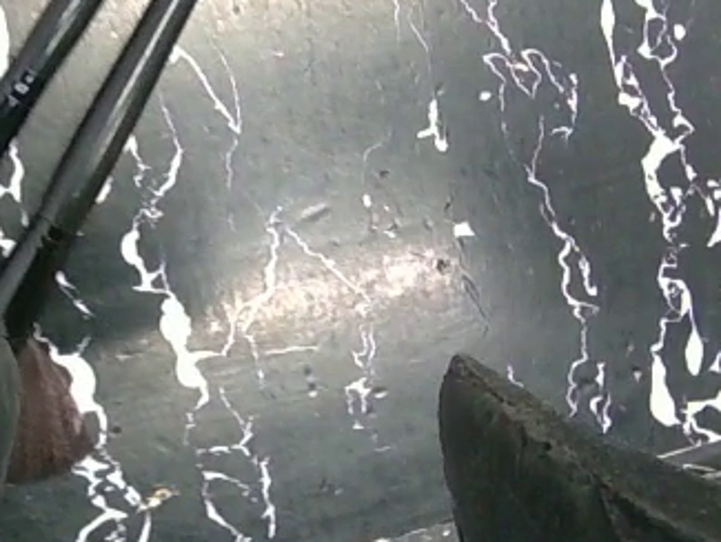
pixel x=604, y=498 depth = 0.09 metres
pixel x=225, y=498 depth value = 0.27 metres
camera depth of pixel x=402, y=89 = 0.27 metres
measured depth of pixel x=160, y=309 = 0.26 metres
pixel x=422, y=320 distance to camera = 0.29 metres
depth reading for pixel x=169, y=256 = 0.26 metres
